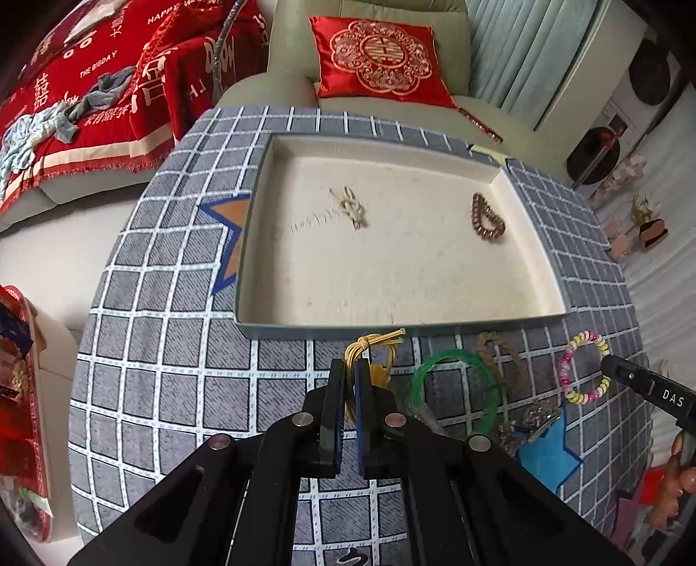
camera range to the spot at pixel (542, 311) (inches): 9.2
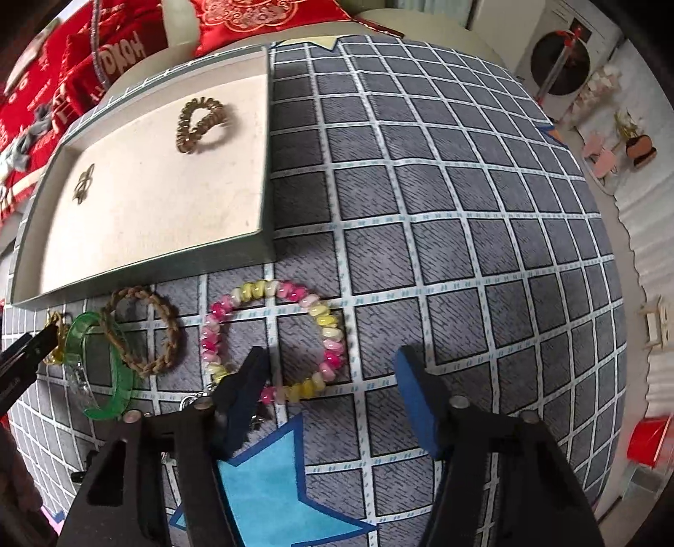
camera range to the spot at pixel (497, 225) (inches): 5.6
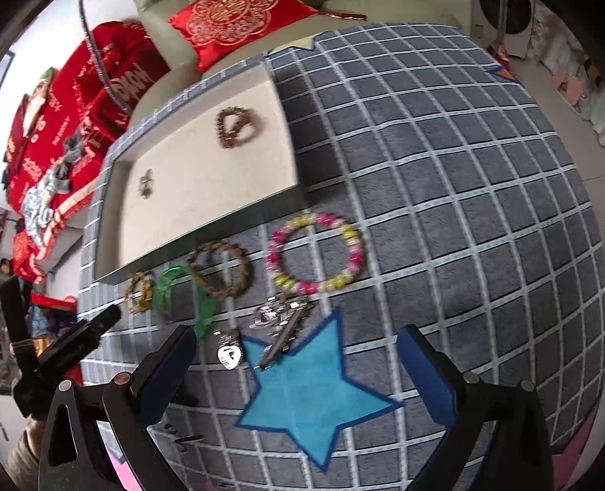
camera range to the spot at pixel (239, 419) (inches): 6.2
